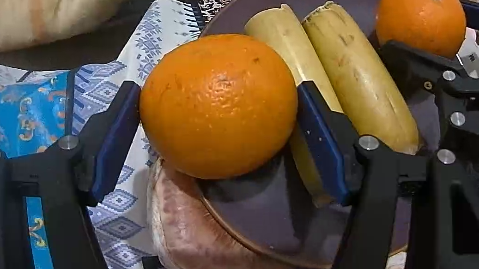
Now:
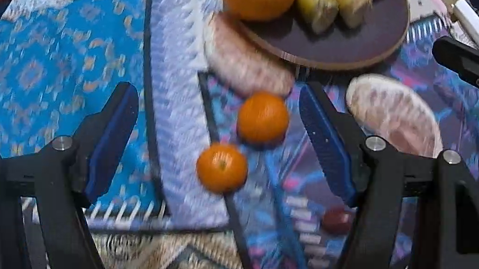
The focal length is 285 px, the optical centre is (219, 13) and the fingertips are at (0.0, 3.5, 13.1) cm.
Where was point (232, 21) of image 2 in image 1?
[184, 181]
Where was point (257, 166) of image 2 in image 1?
out of view
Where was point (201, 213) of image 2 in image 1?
out of view
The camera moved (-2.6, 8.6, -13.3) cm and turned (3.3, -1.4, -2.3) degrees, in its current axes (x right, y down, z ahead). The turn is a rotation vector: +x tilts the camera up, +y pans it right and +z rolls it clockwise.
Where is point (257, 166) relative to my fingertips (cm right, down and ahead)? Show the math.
Match in image 1: out of view, so can't triangulate
Estimated depth: about 17.9 cm
Right of the camera: about 2.7 cm
Down from the camera: about 10.9 cm
Offset = (right, down, depth) - fingertips = (2.7, 10.9, 17.9) - (0.0, 3.5, 13.1) = (2.7, 7.4, 4.8) cm
Between the fingers? no
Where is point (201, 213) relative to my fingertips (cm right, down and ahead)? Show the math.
Match in image 1: out of view, so can't triangulate
Estimated depth: about 15.2 cm
Right of the camera: about -1.2 cm
Down from the camera: about 13.1 cm
Offset = (right, down, depth) - fingertips = (-1.2, 13.1, 15.2) - (0.0, 3.5, 13.1) = (-1.2, 9.6, 2.1) cm
Between the fingers? no
